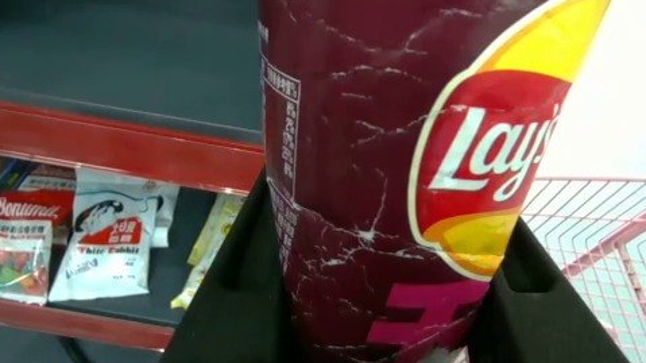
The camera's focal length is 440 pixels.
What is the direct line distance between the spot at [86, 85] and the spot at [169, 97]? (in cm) about 6.2 centimeters
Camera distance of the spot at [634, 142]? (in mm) about 1820 millimeters
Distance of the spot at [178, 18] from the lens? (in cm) about 39.6 centimeters
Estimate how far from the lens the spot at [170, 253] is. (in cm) about 70.1 centimeters
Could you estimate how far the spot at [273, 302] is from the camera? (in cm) about 8.2 centimeters
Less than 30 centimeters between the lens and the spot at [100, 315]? no
